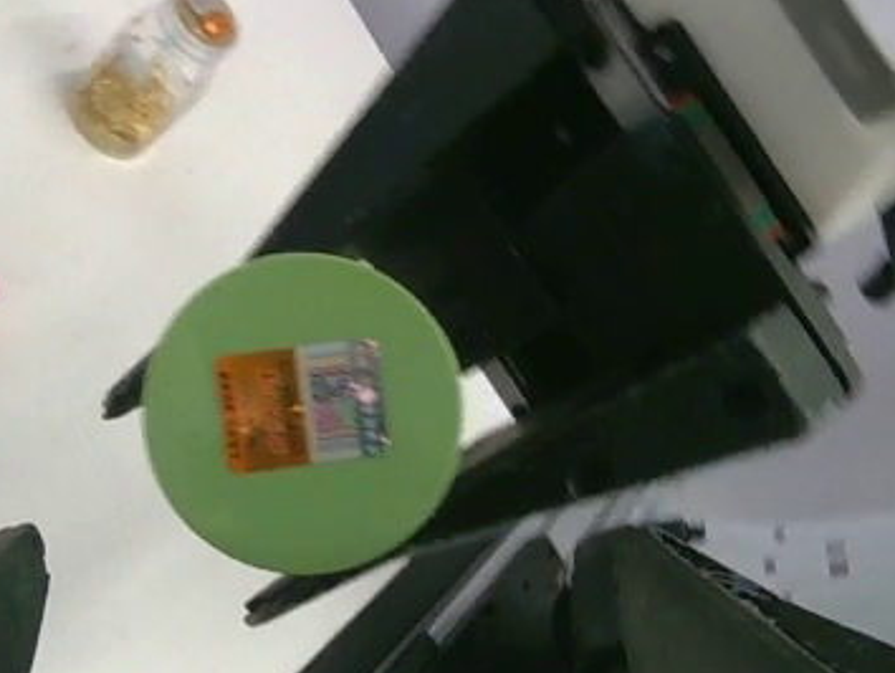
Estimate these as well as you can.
* **end effector tip to the bottle distance:** 0.411 m
